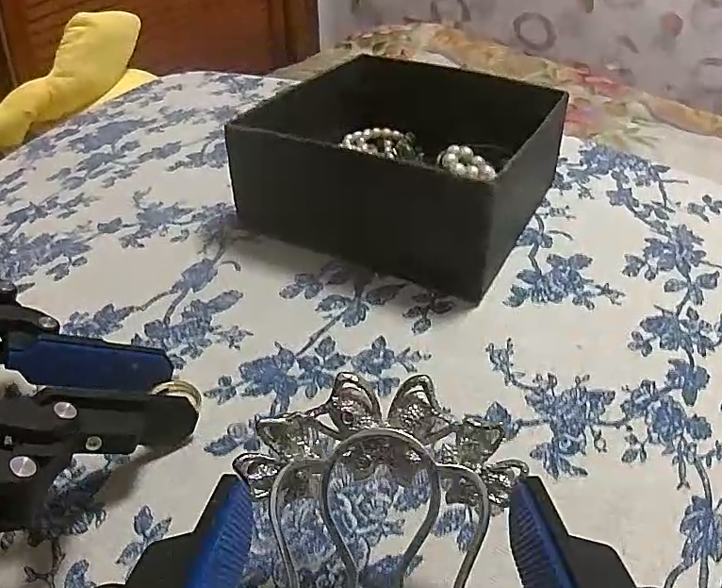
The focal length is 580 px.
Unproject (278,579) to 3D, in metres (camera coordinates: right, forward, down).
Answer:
(-0.024, 0.150, 0.080)

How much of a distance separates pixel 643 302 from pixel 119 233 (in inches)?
10.42

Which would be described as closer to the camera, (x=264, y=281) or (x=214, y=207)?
(x=264, y=281)

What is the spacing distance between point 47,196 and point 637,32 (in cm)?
199.6

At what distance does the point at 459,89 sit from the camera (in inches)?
12.37

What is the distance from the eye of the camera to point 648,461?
17.4 centimetres

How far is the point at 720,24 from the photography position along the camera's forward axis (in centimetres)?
153.1

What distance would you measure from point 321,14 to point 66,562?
7.883ft

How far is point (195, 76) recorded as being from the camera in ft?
1.644

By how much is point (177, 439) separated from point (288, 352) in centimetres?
5.7

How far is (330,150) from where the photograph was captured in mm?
230

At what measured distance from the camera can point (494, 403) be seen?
0.648ft

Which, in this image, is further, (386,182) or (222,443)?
(386,182)

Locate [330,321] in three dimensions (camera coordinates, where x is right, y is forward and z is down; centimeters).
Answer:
(-1.2, 23.4, 1.1)

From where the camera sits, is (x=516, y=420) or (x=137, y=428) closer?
(x=137, y=428)

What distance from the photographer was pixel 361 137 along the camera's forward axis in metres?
0.336

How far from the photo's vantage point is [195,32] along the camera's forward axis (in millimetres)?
1114
